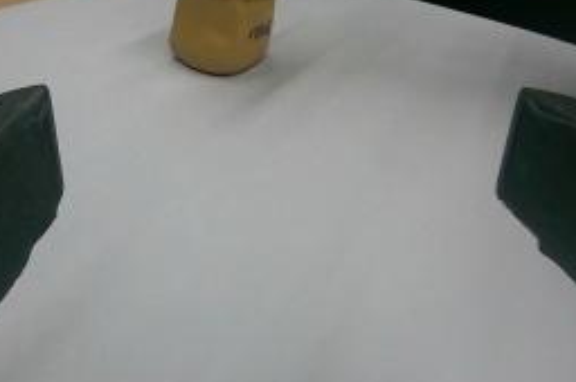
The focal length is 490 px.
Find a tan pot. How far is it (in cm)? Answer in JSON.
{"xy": [219, 37], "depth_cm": 35.4}
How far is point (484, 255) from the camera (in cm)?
24.5
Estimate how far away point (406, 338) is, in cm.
19.9
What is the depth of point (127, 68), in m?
0.367
